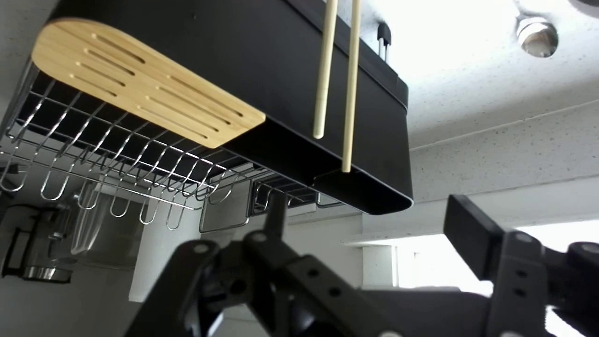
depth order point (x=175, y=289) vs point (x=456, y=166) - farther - point (x=456, y=166)
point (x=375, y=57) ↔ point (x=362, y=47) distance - 2.1 cm
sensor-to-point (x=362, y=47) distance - 31.2 cm
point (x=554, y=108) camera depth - 48.6 cm
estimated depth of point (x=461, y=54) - 40.4 cm
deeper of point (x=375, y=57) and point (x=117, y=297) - point (x=117, y=297)
